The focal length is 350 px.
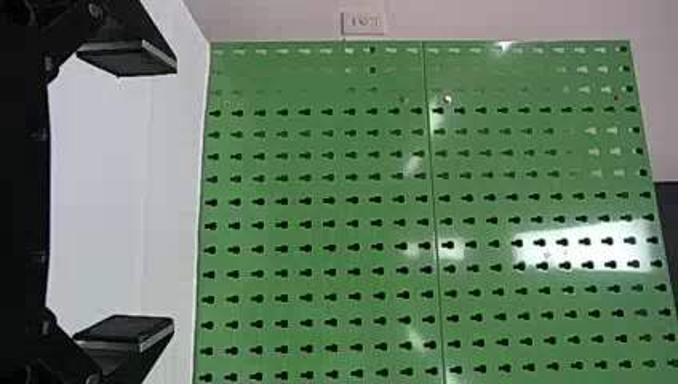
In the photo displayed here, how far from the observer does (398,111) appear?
2.589ft

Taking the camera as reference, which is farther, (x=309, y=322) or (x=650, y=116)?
(x=650, y=116)

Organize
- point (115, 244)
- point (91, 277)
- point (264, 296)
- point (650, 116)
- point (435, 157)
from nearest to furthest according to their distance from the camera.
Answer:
point (91, 277) → point (115, 244) → point (264, 296) → point (435, 157) → point (650, 116)

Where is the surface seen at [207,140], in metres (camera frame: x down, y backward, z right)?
(-0.120, -0.762, -0.290)

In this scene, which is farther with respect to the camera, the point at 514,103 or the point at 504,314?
the point at 514,103

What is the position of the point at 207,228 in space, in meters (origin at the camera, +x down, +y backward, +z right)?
(0.072, -0.736, -0.280)

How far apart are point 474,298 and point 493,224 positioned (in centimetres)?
16.2

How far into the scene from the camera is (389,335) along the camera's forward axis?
69.9 cm

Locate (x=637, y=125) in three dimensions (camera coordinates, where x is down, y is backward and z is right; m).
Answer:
(-0.160, -0.795, 0.695)

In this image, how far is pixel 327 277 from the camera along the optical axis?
716mm

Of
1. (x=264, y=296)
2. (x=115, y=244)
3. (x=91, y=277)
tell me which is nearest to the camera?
(x=91, y=277)

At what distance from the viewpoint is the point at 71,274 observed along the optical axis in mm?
418

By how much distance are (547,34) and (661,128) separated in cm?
43.2

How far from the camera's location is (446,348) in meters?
0.698

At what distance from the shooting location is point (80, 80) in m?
0.433

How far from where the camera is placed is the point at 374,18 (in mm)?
914

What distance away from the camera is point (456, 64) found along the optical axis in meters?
0.810

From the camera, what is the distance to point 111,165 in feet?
1.597

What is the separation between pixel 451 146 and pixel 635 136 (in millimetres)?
433

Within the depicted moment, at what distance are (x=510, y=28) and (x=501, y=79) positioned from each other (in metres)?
0.414

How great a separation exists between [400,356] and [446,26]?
37.75 inches

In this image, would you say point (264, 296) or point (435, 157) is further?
point (435, 157)

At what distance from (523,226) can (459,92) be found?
33.4 cm
